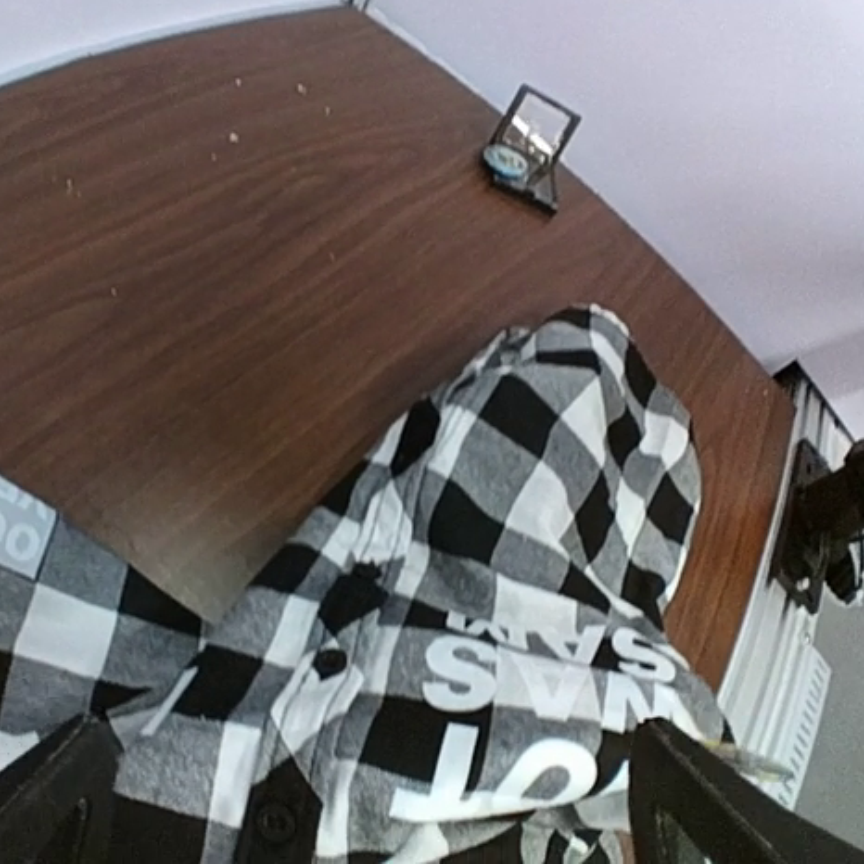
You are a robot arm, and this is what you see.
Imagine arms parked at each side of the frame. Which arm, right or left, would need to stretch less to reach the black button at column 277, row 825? Left.
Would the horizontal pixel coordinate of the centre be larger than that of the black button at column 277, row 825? Yes.
